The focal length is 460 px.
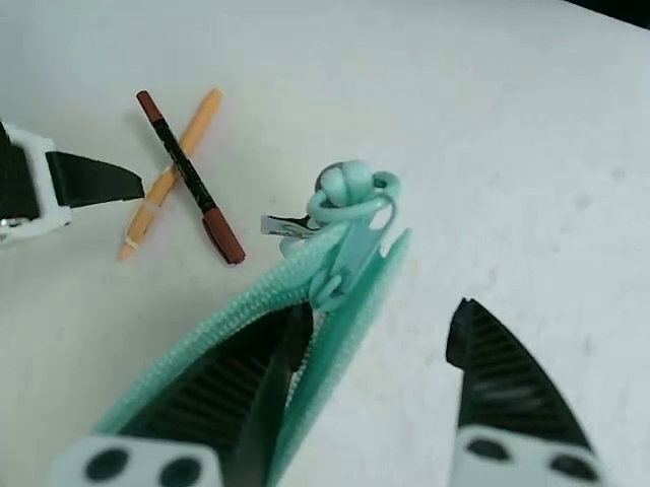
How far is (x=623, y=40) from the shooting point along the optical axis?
34.7 centimetres

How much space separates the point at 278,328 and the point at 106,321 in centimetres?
23.5

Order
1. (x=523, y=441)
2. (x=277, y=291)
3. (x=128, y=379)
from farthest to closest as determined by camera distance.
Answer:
1. (x=128, y=379)
2. (x=277, y=291)
3. (x=523, y=441)

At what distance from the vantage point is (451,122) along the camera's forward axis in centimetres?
33.2

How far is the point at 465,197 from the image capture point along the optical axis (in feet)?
1.049

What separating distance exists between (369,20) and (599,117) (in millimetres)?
184

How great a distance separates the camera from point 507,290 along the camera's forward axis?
30.6cm

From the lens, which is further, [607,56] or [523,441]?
[607,56]

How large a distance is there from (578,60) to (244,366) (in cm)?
35.7

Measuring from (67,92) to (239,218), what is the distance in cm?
16.1

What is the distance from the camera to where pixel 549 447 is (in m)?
0.079

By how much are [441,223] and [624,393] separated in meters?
0.159

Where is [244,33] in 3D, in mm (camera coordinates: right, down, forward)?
(-67, -159, 347)

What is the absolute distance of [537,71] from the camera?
34.0 cm

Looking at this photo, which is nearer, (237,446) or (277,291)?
(237,446)

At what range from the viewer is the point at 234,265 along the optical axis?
1.016 ft

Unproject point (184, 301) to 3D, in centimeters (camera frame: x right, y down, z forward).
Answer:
(-9.9, 3.8, 30.4)

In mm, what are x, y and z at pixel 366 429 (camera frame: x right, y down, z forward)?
(20, 117, 288)

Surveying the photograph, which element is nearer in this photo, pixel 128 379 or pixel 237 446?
pixel 237 446

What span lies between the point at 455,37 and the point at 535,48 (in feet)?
0.198

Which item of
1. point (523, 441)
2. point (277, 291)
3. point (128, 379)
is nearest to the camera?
point (523, 441)

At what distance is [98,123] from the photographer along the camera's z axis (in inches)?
13.06

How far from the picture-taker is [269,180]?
323 mm
